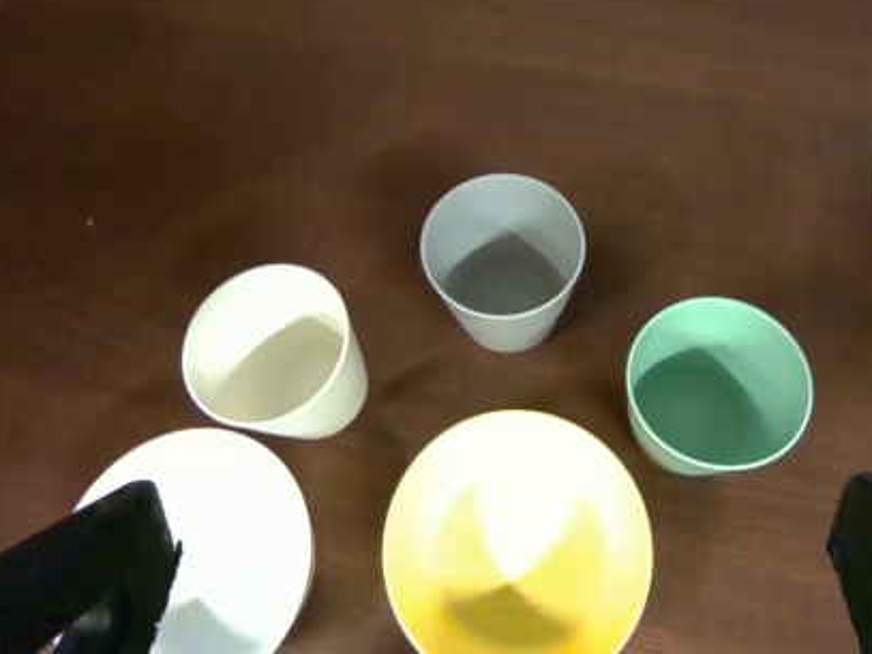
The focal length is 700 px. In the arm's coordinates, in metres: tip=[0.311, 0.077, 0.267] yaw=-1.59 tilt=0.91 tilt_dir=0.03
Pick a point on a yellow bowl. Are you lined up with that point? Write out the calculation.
Yellow bowl: pixel (515, 526)
Where the gripper would land if it went straight down: (538, 584)
Offset right in the image ~ -0.012 m
Offset up in the image ~ 0.027 m
Image right, in the arm's axes = (cos(yaw), sin(yaw)) = (cos(-1.59), sin(-1.59)) = (-0.019, -1.000)
Image up, in the arm's axes = (-sin(yaw), cos(yaw)) = (1.000, -0.019)
Move = offset right * image right + offset up * image up = -0.012 * (-0.019, -1.000) + 0.027 * (1.000, -0.019) = (0.027, 0.011) m
Target = tip + move = (0.311, 0.077) + (0.027, 0.011) = (0.338, 0.088) m
Length of the move = sqrt(0.027**2 + 0.011**2) = 0.029 m
Lined up (within 0.02 m)? 0.029 >= 0.02, so no
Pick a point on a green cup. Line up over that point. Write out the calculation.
Green cup: pixel (718, 376)
Where the gripper would land if it went straight down: (538, 584)
Offset right in the image ~ 0.097 m
Offset up in the image ~ 0.103 m
Image right, in the arm's axes = (cos(yaw), sin(yaw)) = (cos(-1.59), sin(-1.59)) = (-0.019, -1.000)
Image up, in the arm's axes = (-sin(yaw), cos(yaw)) = (1.000, -0.019)
Move = offset right * image right + offset up * image up = 0.097 * (-0.019, -1.000) + 0.103 * (1.000, -0.019) = (0.101, -0.099) m
Target = tip + move = (0.311, 0.077) + (0.101, -0.099) = (0.412, -0.022) m
Length of the move = sqrt(0.101**2 + (-0.099)**2) = 0.141 m
Already lined up (within 0.02 m)? 0.141 >= 0.02, so no
